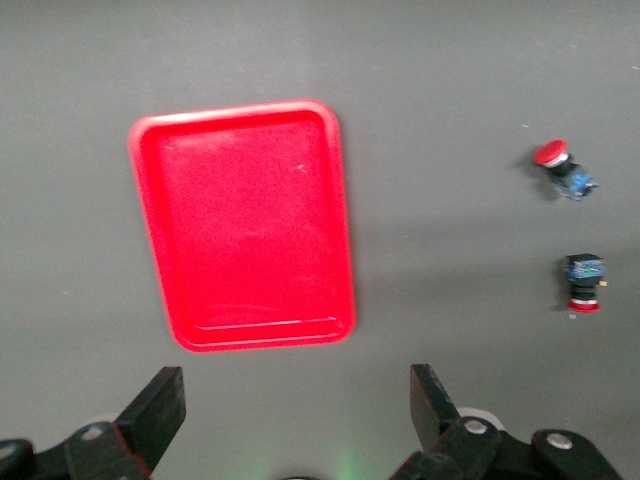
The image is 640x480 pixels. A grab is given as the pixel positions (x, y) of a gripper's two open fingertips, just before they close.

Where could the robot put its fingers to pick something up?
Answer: [[559, 283], [605, 277]]

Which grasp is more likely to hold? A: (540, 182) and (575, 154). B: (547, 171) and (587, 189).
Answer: A

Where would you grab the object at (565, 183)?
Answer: [[544, 185], [576, 157]]

